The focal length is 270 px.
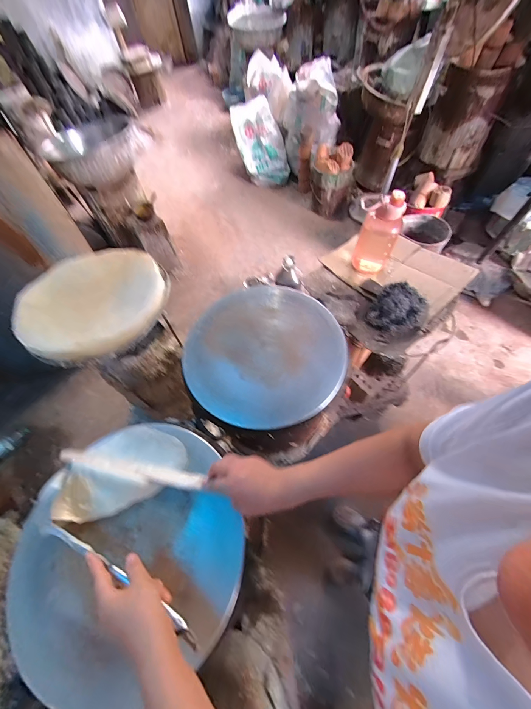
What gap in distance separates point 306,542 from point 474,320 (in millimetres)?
1538

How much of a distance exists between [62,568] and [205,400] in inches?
13.62

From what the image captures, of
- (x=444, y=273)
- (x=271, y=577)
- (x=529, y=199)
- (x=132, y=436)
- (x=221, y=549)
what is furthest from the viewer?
(x=529, y=199)

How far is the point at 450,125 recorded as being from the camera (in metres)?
1.70

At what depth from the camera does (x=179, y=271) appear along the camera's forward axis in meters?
2.05

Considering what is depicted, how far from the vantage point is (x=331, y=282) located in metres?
0.89

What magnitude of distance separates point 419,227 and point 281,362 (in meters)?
1.63

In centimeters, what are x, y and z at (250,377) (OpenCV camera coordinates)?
(-3.2, 5.1, 60.9)

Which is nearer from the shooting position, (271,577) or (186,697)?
(186,697)

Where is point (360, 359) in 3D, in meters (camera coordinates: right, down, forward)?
(0.368, 0.018, 1.059)

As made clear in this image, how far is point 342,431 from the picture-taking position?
1383mm

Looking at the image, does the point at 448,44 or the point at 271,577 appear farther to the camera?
the point at 448,44

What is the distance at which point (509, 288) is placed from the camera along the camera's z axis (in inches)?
68.98

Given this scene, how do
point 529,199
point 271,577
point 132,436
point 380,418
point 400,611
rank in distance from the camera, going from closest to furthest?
point 400,611
point 132,436
point 271,577
point 380,418
point 529,199

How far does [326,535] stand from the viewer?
1.12 metres

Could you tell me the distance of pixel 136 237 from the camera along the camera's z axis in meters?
1.88

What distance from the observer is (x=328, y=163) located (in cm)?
211.2

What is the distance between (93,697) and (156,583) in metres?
0.17

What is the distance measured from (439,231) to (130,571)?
2.05m

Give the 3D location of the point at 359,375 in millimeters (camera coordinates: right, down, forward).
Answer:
(375, 83, 1091)

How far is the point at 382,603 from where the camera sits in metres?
0.27

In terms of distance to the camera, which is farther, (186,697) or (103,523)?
(103,523)

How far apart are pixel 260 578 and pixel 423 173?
2587mm
